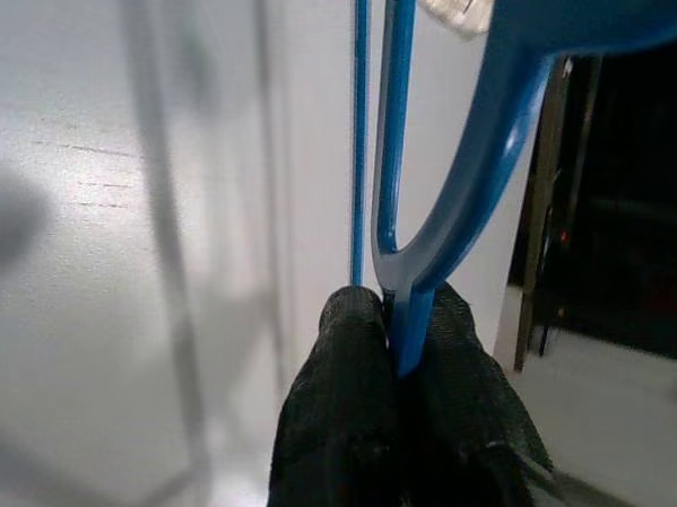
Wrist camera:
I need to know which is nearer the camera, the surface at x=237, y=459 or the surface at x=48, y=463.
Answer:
The surface at x=48, y=463
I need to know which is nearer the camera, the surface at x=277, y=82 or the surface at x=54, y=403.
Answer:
The surface at x=54, y=403
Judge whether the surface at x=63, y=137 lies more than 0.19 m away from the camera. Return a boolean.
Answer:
False
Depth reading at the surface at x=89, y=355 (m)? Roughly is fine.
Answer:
0.12 m
